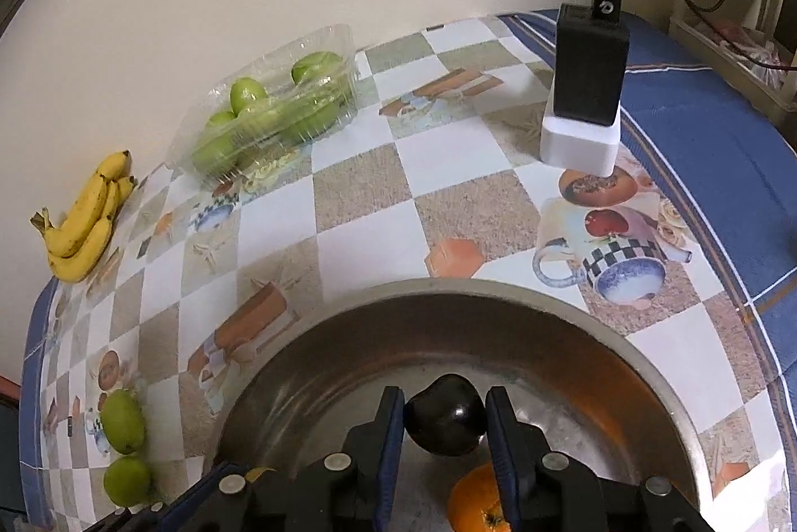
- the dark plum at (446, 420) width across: 2.9 cm
